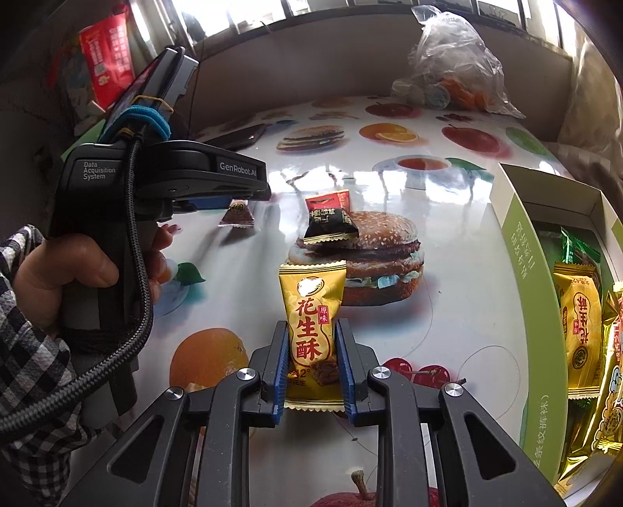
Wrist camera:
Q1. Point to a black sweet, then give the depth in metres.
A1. (331,226), 0.165 metres

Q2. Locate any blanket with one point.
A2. I can't tell, because I don't see any blanket.

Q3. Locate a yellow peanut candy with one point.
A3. (312,332)

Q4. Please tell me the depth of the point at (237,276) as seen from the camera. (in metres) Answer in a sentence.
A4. The point at (237,276) is at a depth of 0.173 metres.

